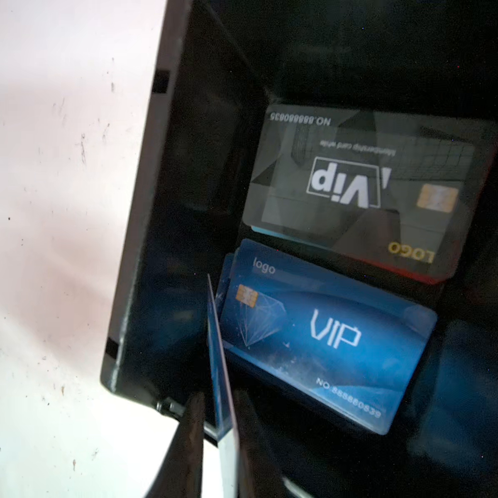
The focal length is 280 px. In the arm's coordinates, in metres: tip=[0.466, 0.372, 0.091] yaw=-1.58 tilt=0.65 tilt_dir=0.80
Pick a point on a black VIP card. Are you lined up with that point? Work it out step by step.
Black VIP card: at (365, 190)
Where the gripper would land if lowered vertically: (266, 351)
Error right in the picture ≈ 0.043 m
Error up in the picture ≈ 0.072 m
Picture right, in the arm's axes = (cos(yaw), sin(yaw)) = (cos(-1.58), sin(-1.58)) = (-0.009, -1.000)
Picture up, in the arm's axes = (-sin(yaw), cos(yaw)) = (1.000, -0.009)
Move = error right * picture right + error up * picture up = 0.043 * (-0.009, -1.000) + 0.072 * (1.000, -0.009) = (0.072, -0.044) m
Target = tip + move = (0.466, 0.372) + (0.072, -0.044) = (0.538, 0.328) m
Distance to move = sqrt(0.072^2 + (-0.044)^2) = 0.084 m
Lined up (within 0.02 m)? 0.084 >= 0.02, so no
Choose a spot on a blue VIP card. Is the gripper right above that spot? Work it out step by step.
Blue VIP card: at (322, 340)
Where the gripper would land if lowered vertically: (266, 351)
Error right in the picture ≈ 0.027 m
Error up in the picture ≈ 0.010 m
Picture right, in the arm's axes = (cos(yaw), sin(yaw)) = (cos(-1.58), sin(-1.58)) = (-0.009, -1.000)
Picture up, in the arm's axes = (-sin(yaw), cos(yaw)) = (1.000, -0.009)
Move = error right * picture right + error up * picture up = 0.027 * (-0.009, -1.000) + 0.010 * (1.000, -0.009) = (0.010, -0.027) m
Target = tip + move = (0.466, 0.372) + (0.010, -0.027) = (0.476, 0.345) m
Distance to move = sqrt(0.010^2 + (-0.027)^2) = 0.029 m
Lined up (within 0.02 m)? 0.029 >= 0.02, so no
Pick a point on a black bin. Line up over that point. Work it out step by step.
Black bin: at (154, 216)
Where the gripper would land if lowered vertically: (266, 351)
Error right in the picture ≈ -0.021 m
Error up in the picture ≈ 0.061 m
Picture right, in the arm's axes = (cos(yaw), sin(yaw)) = (cos(-1.58), sin(-1.58)) = (-0.009, -1.000)
Picture up, in the arm's axes = (-sin(yaw), cos(yaw)) = (1.000, -0.009)
Move = error right * picture right + error up * picture up = -0.021 * (-0.009, -1.000) + 0.061 * (1.000, -0.009) = (0.061, 0.020) m
Target = tip + move = (0.466, 0.372) + (0.061, 0.020) = (0.527, 0.392) m
Distance to move = sqrt(0.061^2 + 0.020^2) = 0.064 m
Lined up to begin with (within 0.02 m)? 0.064 >= 0.02, so no
